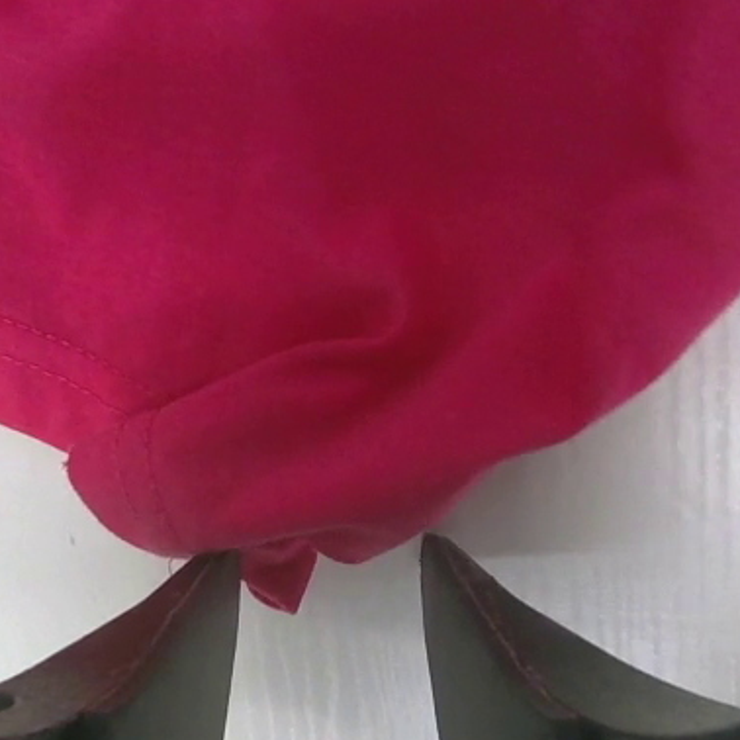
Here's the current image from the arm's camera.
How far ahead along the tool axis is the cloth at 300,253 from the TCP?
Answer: 1.3 inches
